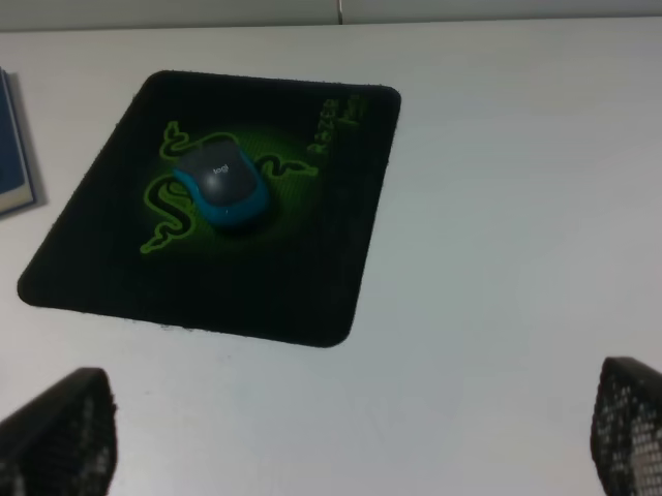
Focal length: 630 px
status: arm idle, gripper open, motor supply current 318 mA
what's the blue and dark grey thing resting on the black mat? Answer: a computer mouse
Guess how far the surface at (604, 358) is from the lens. Use cm. Answer: 39.6
Tell me the distance between the camera and the surface at (184, 332). Use cm. Answer: 43.0
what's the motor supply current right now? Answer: 318 mA
Camera-to-spot @ (11, 154) range (cm)? Answer: 53.8
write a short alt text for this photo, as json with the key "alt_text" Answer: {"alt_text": "a blue and black computer mouse on a black mouse pad with a green snake design, on a white table"}
If you measured straight from the spot @ (11, 154) to the surface at (184, 332) with a ruler, what would you get (cm)? Answer: 24.4
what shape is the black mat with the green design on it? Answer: it's roughly a rectangle with rounded corners.
